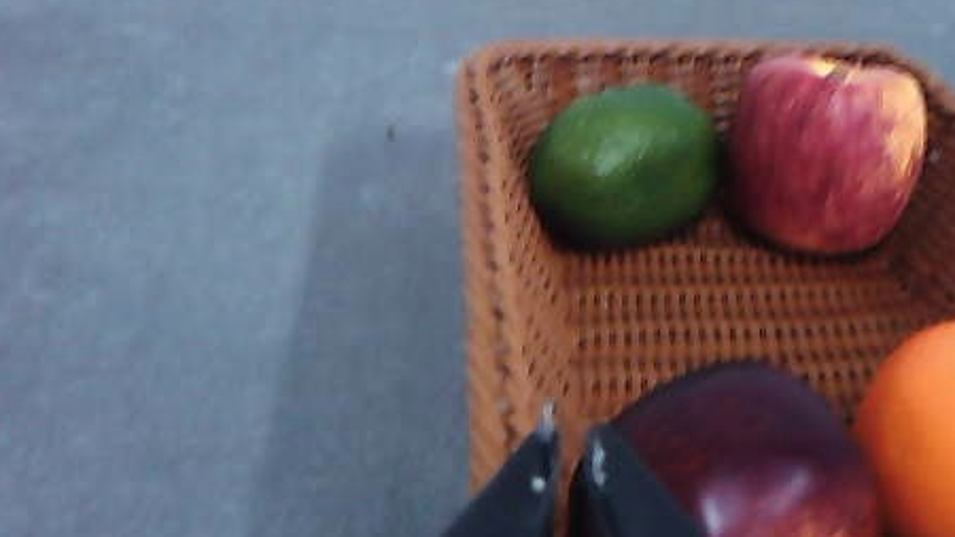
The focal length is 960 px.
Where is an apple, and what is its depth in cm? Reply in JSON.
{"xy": [830, 132], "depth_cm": 33.4}
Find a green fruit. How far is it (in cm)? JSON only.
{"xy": [627, 162], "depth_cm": 33.9}
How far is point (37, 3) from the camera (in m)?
0.59
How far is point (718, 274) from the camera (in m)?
0.36
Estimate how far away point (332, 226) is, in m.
0.40
